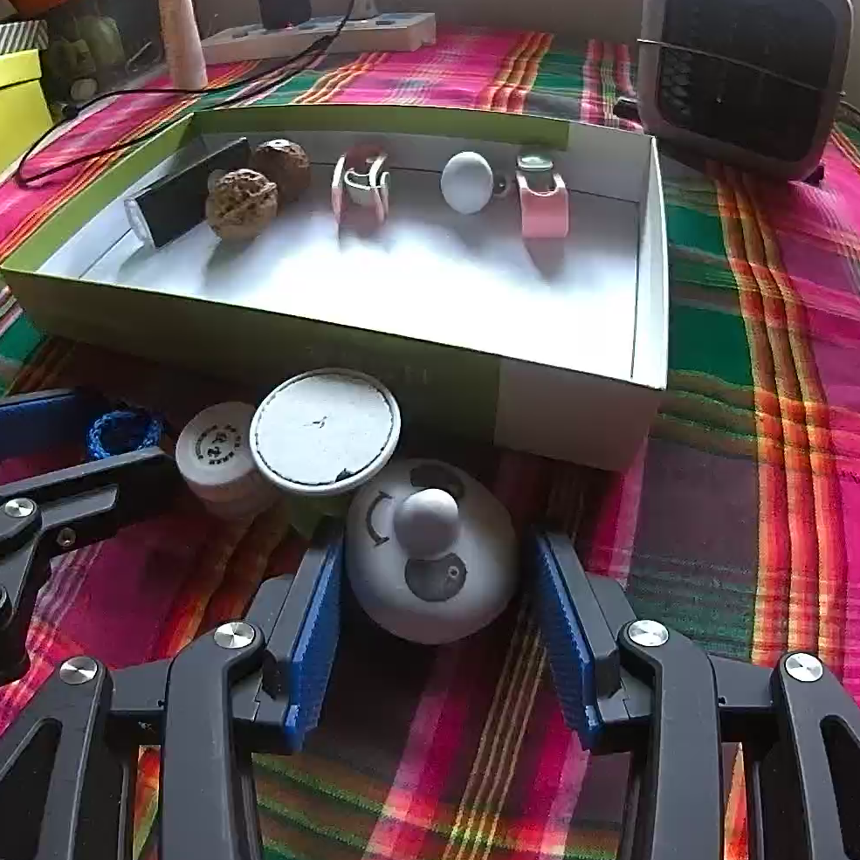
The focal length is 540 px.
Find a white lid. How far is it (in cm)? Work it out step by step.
Pixel: (322, 427)
Endpoints: (248, 433), (400, 433)
Size in pixels = 400 - 248 = 152 px
Physical size ≈ 3.5 cm
Depth = focal length * physical size / size in pixels = 540 * 3.5 / 152 = 12.4 cm
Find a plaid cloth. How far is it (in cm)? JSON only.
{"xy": [830, 423], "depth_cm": 14.5}
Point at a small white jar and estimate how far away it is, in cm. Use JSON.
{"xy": [216, 448], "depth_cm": 12.8}
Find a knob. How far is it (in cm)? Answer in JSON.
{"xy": [429, 561], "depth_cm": 10.6}
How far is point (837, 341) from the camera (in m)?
0.17
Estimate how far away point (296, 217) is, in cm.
22.4
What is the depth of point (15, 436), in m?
0.13
